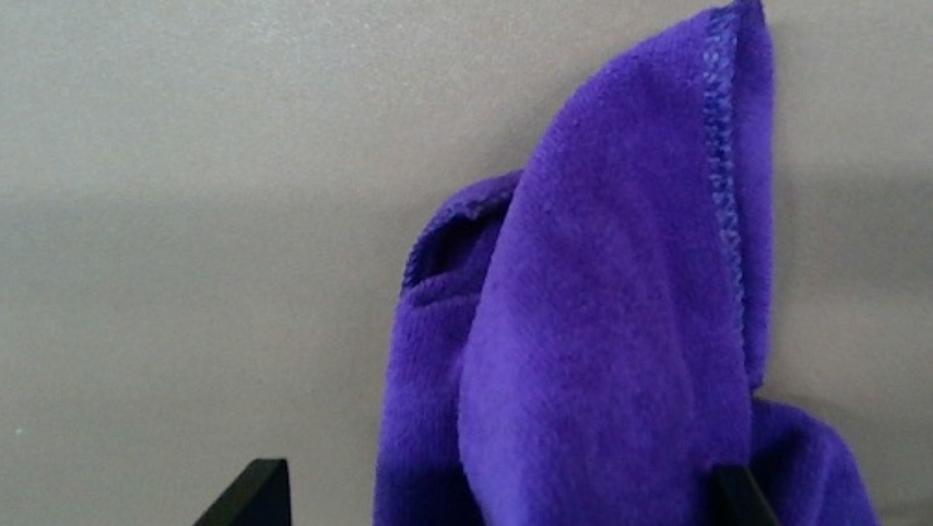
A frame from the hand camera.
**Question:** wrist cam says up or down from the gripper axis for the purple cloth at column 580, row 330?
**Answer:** Up.

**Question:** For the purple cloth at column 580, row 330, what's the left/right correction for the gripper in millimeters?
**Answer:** 15 mm right.

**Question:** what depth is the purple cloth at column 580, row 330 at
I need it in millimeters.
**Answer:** About 125 mm.

